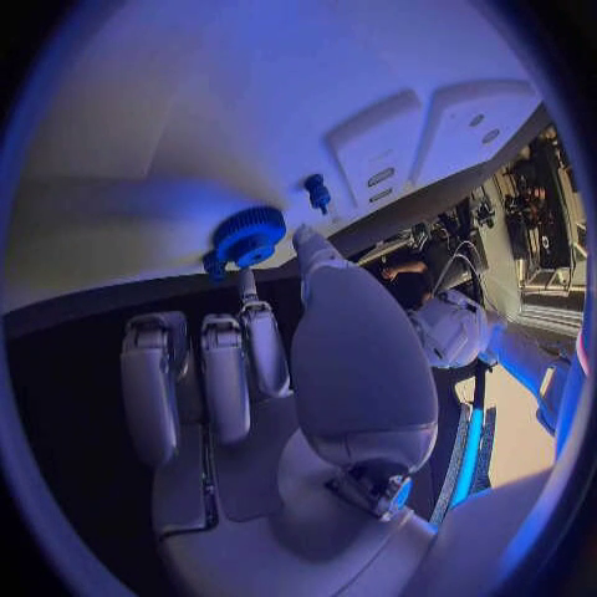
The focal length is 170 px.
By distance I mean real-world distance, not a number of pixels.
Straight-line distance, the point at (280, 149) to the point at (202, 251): 0.098 meters.
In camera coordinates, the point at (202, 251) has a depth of 0.129 meters.
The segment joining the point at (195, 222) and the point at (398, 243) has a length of 1.604 meters.
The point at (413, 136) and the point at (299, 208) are 0.098 meters apart.
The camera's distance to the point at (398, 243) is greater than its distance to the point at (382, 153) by 1.216 meters.
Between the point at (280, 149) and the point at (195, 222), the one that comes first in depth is the point at (280, 149).
